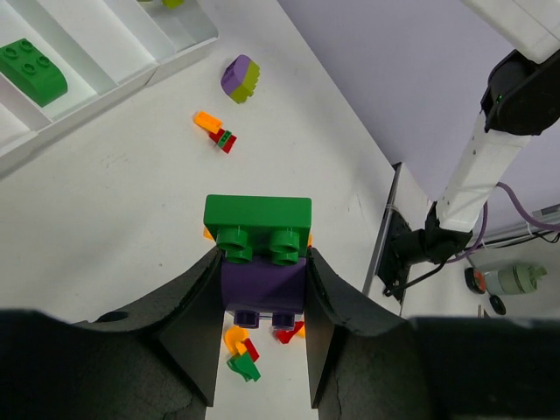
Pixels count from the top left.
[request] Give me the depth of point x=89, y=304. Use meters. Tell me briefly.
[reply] Looking through the camera, point x=89, y=304 is about 0.282 meters away.
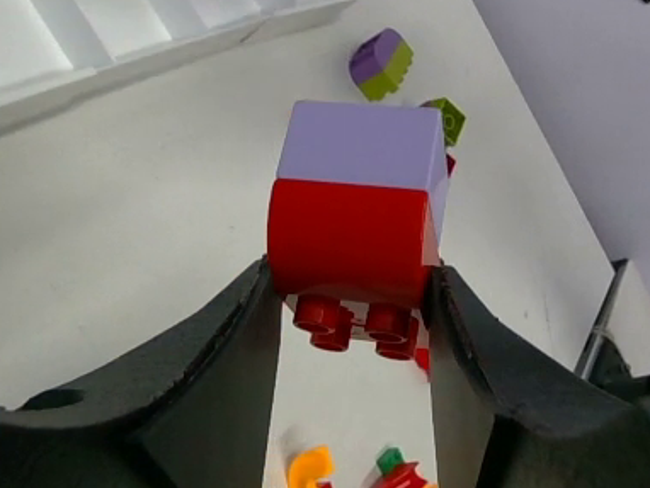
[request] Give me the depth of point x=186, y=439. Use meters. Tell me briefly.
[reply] Looking through the camera, point x=186, y=439 is about 0.079 meters away.
